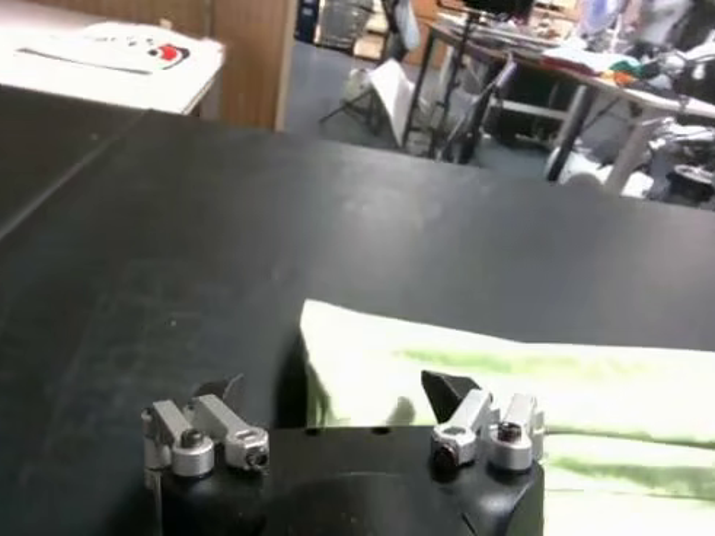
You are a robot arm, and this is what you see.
**Question:** Who is nearer to the camera, point 600,127 or point 599,176? Answer in a sentence.
**Answer:** Of point 600,127 and point 599,176, the camera is closer to point 599,176.

**Question:** Who's closer to the camera, point 638,149 or point 584,493? Answer in a sentence.
**Answer:** Comparing how far point 638,149 and point 584,493 are from the camera, the nearer is point 584,493.

**Question:** Which of the two, point 108,61 or point 172,332, is further from the camera? Answer in a sentence.
**Answer:** Looking at point 108,61 and point 172,332, the one further back is point 108,61.

**Question:** Give the depth of point 174,273 relative to the camera. Measure in inches. A rough figure will do. Answer in a sentence.
**Answer:** Point 174,273 is at a depth of 12 inches.

**Question:** Point 638,149 is how far from point 599,176, in inches? A rough figure will do. Answer in a sentence.
**Answer:** Point 599,176 and point 638,149 are 41 inches apart.

